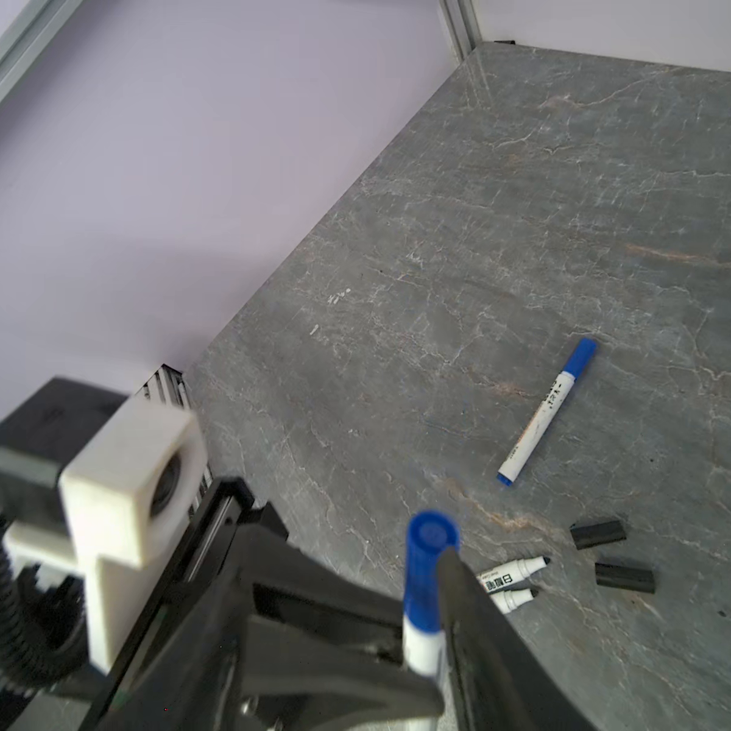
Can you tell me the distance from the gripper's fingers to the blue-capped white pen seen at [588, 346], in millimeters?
Something like 343 mm.
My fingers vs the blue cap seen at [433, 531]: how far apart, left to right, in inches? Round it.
It's 1 in to the right.
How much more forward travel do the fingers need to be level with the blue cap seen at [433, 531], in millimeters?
It's 11 mm.
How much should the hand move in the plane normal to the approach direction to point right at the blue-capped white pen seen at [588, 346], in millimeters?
You'd move 215 mm to the right and 70 mm down.
